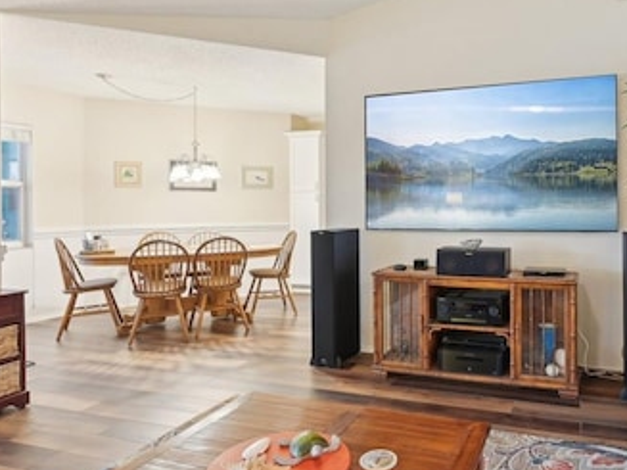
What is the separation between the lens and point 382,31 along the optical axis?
395 cm

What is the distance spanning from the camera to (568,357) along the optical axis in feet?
9.70

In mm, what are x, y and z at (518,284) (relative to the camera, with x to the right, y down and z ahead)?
(1256, 305, 3091)

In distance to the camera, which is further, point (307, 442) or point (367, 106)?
point (367, 106)

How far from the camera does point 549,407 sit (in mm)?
2921

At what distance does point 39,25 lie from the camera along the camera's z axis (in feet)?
13.5

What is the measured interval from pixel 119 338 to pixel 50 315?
139 centimetres

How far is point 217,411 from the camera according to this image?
3.37 m

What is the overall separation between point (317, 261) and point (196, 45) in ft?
6.46

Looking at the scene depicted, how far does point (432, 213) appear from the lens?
3790mm

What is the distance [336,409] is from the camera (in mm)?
2048

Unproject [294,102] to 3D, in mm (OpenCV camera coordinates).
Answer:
(-181, -1600, 6486)

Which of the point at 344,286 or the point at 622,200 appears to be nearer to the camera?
the point at 622,200

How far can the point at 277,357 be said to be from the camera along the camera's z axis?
14.3 ft

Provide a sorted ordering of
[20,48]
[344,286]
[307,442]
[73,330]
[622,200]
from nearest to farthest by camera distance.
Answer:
1. [307,442]
2. [622,200]
3. [344,286]
4. [20,48]
5. [73,330]

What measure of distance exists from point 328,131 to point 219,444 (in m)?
2.85

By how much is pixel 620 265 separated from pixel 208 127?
544cm

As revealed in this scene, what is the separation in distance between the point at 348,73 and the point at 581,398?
2.84 metres

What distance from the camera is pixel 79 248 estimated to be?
6711 millimetres

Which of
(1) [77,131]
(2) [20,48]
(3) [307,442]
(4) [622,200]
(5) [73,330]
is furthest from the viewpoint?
(1) [77,131]

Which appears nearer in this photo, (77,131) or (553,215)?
(553,215)

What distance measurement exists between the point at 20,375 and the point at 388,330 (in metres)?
2.20

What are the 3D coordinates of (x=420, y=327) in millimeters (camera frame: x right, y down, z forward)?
(731, 606, 3507)
